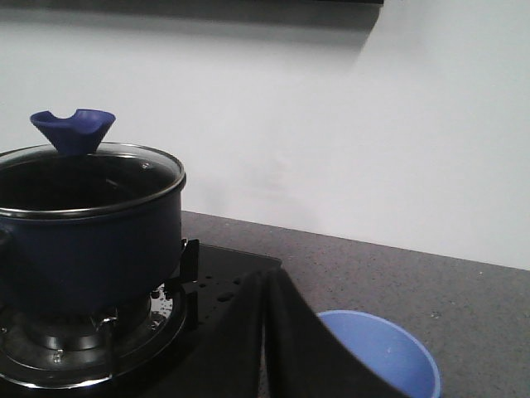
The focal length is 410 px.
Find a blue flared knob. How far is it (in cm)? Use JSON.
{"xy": [76, 134], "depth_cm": 32.0}
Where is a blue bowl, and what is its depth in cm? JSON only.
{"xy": [383, 346], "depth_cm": 26.8}
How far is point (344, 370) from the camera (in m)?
0.066
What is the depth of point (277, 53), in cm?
53.3
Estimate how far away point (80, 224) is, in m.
0.279
